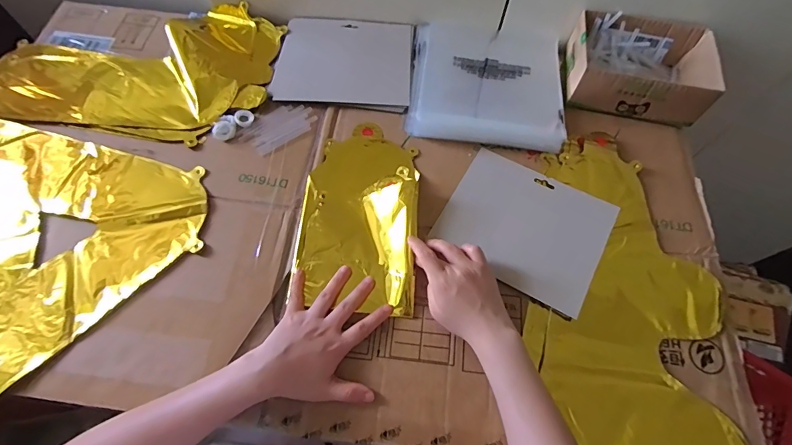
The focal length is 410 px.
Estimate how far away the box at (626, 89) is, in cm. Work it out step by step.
Endpoints: (565, 61), (725, 82)
Real span ≈ 23.3 cm
Span in pixels = sqrt((725 - 565)^2 + (82 - 61)^2) = 161 px
Distance = focal length * real span / span in pixels = 410 * 23.3 / 161 = 59.3 cm
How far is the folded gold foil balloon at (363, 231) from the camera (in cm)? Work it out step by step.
Endpoints: (374, 123), (362, 313)
Real span ≈ 23.8 cm
Span in pixels = sqrt((374 - 362)^2 + (313 - 123)^2) = 190 px
Distance = focal length * real span / span in pixels = 410 * 23.8 / 190 = 51.4 cm
